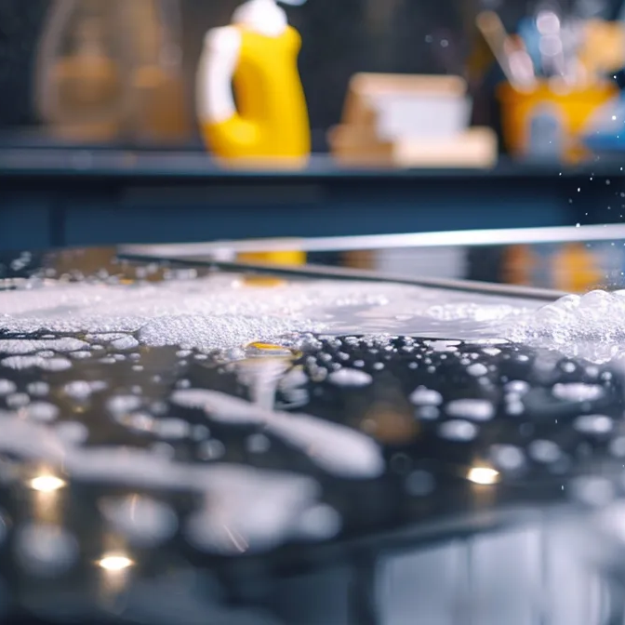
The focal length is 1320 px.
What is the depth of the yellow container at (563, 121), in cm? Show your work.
Edge pixels: (497, 92), (618, 92)
Real span: about 26.0 cm
Span in pixels = 618 - 497 = 121 px
Depth = focal length * real span / span in pixels = 1320 * 26.0 / 121 = 283.6 cm
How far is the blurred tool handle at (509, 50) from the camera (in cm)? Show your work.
Edge pixels: (485, 10), (530, 89)
Real span: about 20.6 cm
Span in pixels = sqrt((530 - 485)^2 + (89 - 10)^2) = 91 px
Depth = focal length * real span / span in pixels = 1320 * 20.6 / 91 = 298.8 cm
